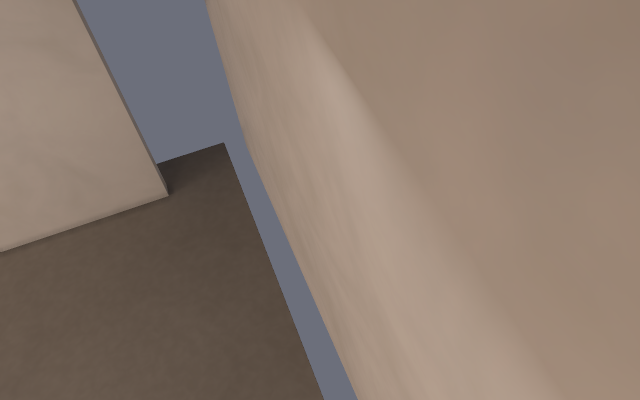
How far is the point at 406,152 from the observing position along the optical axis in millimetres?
523

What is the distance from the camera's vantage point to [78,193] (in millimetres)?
2474

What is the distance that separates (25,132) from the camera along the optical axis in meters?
2.157

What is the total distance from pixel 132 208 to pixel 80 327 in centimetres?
73.0

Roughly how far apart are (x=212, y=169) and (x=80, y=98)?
0.854 metres

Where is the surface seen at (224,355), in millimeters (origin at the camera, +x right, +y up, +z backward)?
(-405, -659, -2005)

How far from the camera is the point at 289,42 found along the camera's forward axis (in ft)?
2.885

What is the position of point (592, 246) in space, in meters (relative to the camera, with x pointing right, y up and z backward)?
(0.168, -0.029, -0.292)

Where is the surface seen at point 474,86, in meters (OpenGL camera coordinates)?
(0.116, 0.085, -0.354)

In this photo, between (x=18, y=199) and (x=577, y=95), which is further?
(x=18, y=199)

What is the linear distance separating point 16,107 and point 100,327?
1044mm

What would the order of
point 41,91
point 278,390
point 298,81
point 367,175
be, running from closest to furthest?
point 367,175
point 298,81
point 278,390
point 41,91

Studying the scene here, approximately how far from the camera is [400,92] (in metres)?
0.485

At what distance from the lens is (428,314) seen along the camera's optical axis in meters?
0.644

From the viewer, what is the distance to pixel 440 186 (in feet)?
1.542

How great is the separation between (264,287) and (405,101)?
1.841m

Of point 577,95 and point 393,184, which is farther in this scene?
point 393,184

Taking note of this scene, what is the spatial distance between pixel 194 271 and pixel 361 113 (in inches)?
74.12

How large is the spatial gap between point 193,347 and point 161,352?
0.140 metres

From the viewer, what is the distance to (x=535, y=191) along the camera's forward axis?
1.074 feet

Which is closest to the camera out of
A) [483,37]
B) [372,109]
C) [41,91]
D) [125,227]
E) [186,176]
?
[483,37]

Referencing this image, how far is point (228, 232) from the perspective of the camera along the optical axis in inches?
97.20

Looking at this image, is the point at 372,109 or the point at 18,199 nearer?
the point at 372,109
